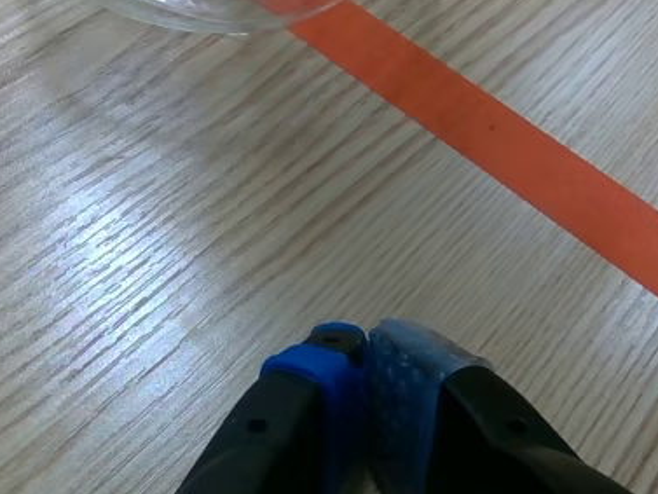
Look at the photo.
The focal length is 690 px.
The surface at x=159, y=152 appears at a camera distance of 15.1 centimetres.
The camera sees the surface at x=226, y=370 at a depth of 12.7 centimetres.
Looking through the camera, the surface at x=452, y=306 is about 13.9 centimetres away.
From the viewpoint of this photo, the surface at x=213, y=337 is 13.0 centimetres away.
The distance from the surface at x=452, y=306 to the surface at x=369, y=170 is 3.6 centimetres.
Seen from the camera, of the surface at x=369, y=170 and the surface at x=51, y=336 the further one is the surface at x=369, y=170.
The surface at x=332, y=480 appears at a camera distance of 10.9 centimetres.
